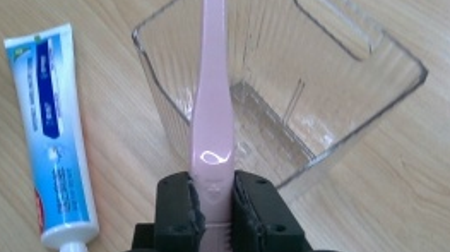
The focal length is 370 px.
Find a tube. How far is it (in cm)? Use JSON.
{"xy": [40, 52], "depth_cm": 30.5}
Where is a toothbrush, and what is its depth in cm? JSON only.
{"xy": [213, 120], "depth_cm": 9.5}
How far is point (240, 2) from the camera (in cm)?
22.0
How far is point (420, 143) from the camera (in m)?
0.268
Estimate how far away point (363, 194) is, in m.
0.259
